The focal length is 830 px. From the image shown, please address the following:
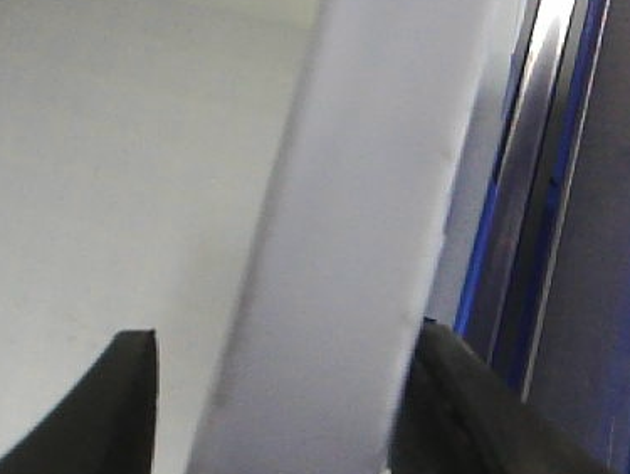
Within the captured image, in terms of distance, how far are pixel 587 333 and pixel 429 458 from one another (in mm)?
174

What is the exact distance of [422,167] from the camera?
85 mm

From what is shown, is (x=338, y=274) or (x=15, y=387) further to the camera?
(x=15, y=387)

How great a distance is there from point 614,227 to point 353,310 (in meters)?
0.214

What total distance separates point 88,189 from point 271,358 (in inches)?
9.40

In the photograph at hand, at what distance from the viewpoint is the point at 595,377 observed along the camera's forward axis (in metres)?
0.264

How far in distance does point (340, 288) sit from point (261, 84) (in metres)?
0.226

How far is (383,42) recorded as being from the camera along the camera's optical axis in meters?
0.085

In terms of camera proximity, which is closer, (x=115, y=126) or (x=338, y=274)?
(x=338, y=274)

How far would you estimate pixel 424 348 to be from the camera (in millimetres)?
111

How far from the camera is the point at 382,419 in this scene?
0.085 m

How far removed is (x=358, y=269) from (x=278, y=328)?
0.010 metres

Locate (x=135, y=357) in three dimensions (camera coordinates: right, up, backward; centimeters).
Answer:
(-2.3, -1.5, -10.6)

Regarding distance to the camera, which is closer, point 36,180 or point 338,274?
point 338,274

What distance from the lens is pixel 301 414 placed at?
84 millimetres

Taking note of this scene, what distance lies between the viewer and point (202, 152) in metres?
0.302

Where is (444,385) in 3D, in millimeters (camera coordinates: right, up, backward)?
(15, -18, -102)

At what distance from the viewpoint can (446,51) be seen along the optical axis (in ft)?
0.280

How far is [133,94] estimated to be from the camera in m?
0.305

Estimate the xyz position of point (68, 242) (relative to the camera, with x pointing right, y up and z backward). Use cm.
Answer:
(-9.2, -0.2, -30.6)

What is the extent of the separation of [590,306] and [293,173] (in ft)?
0.682
